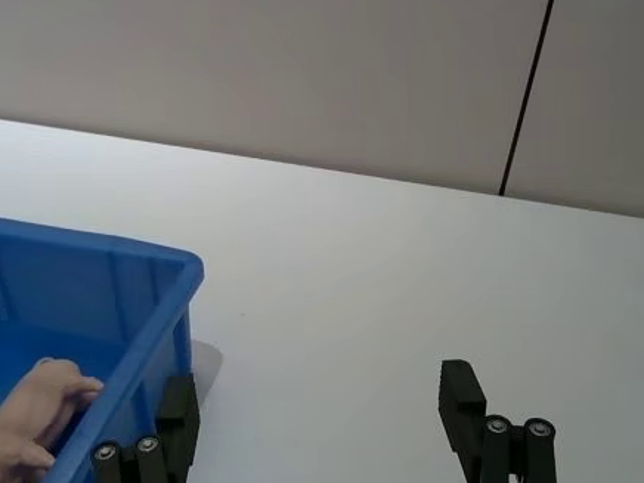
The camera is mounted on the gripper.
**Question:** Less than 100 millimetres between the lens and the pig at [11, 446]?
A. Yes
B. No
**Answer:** B

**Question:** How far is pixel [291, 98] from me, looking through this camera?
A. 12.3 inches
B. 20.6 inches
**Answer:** B

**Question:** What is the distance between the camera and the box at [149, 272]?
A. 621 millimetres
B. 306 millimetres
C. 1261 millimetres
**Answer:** B

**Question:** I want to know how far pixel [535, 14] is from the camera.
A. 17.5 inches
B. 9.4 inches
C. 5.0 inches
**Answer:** A

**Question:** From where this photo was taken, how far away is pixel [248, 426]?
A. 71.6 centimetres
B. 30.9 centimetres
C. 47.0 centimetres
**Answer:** B

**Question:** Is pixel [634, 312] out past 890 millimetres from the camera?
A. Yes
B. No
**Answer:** B

